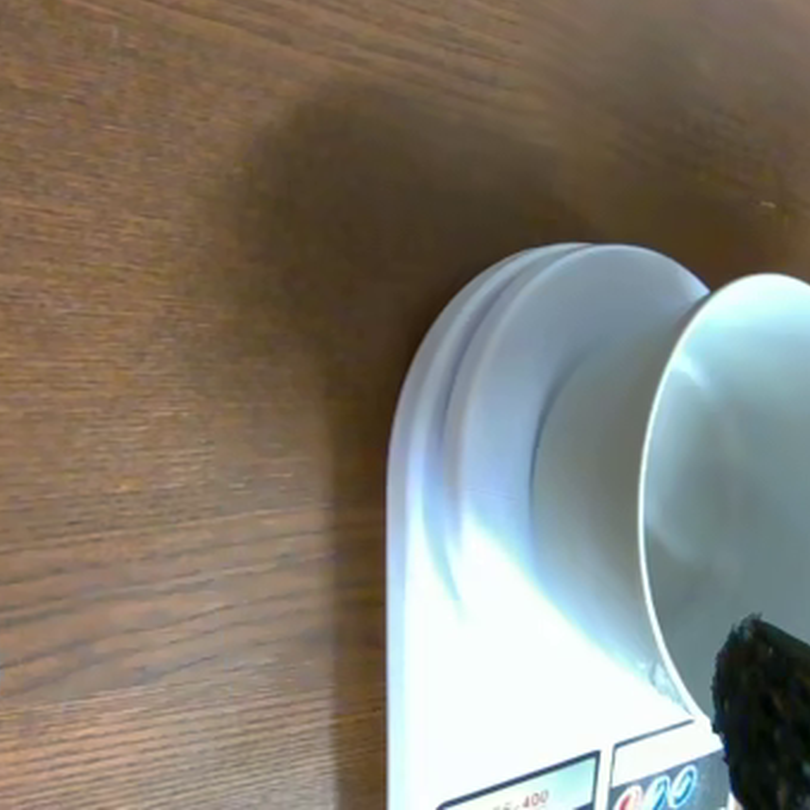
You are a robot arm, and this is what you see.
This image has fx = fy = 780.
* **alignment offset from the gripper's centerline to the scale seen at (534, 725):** right by 5 cm; down by 12 cm
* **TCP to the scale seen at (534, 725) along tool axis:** 9 cm
